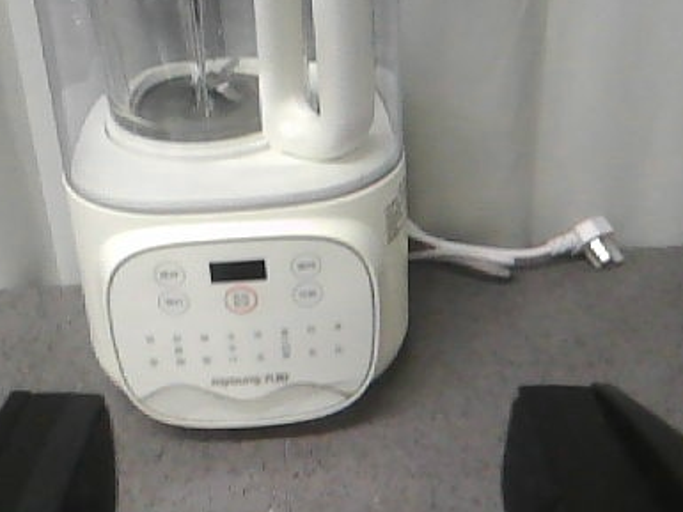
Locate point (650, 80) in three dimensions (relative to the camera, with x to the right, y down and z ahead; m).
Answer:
(0.221, -0.127, 0.638)

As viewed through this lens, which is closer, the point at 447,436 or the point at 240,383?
the point at 240,383

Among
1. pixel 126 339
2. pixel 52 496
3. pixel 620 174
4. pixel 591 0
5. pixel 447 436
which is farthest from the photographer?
pixel 620 174

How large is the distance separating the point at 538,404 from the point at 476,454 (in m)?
0.44

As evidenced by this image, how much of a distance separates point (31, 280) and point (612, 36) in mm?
475

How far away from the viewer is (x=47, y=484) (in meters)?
0.09

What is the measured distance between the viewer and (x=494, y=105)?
643 millimetres

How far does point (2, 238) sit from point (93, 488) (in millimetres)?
617

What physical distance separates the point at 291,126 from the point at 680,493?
0.41 m

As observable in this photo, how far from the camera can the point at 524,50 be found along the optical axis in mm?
630

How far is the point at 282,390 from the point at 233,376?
3.1cm

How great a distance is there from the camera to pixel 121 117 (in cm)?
51.0

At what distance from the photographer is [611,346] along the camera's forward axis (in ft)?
2.00

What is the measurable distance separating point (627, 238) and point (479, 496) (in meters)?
0.29

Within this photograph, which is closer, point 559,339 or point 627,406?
point 627,406

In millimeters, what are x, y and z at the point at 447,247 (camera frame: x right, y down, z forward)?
(81, -7, 674)

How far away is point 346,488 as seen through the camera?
51.0 cm

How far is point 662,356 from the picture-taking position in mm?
598

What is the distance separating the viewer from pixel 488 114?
646 mm

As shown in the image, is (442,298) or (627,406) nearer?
(627,406)

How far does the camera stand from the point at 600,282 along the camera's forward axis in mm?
670

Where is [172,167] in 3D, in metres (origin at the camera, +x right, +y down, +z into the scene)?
(-0.091, -0.048, 0.473)

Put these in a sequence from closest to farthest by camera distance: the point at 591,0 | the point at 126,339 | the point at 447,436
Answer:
the point at 126,339, the point at 447,436, the point at 591,0
